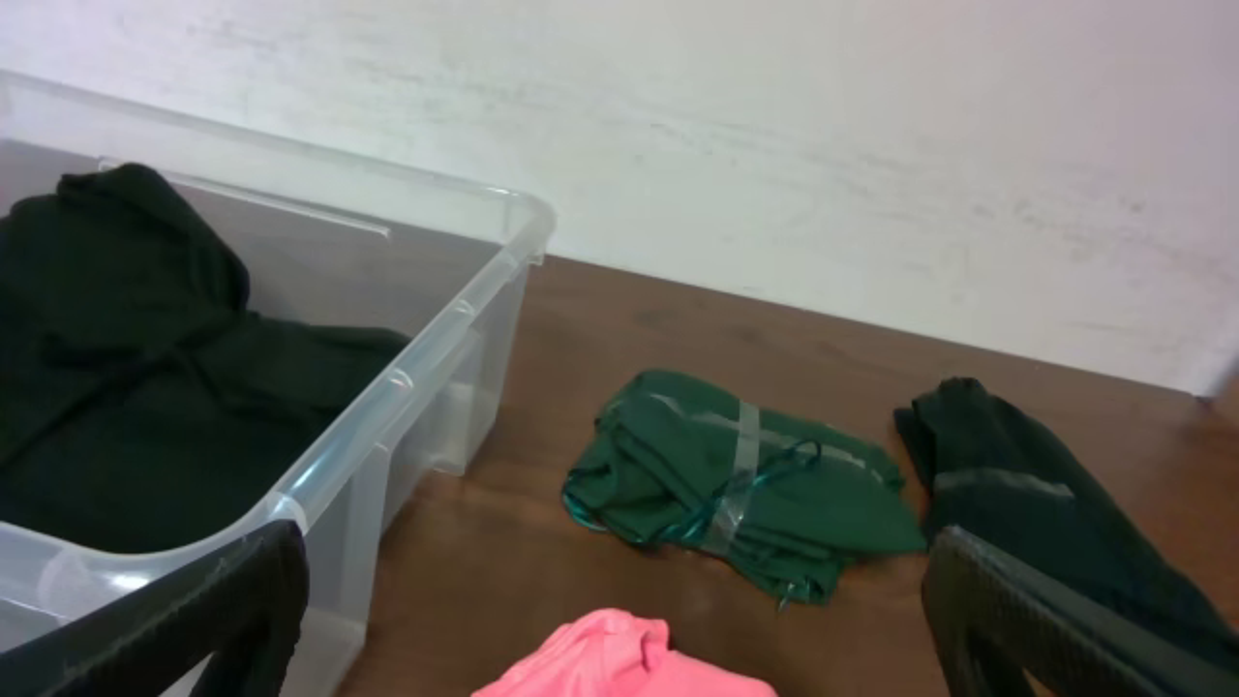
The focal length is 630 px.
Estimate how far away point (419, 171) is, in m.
0.347
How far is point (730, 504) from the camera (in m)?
0.309
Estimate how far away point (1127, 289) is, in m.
0.579
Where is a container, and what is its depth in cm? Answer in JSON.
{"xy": [376, 242], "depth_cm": 36.4}
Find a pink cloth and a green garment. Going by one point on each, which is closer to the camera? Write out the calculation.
Pink cloth: pixel (604, 657), depth ≈ 23.2 cm
Green garment: pixel (647, 486), depth ≈ 31.4 cm
Compare the depths: 23.2 < 31.4
Closer: pink cloth
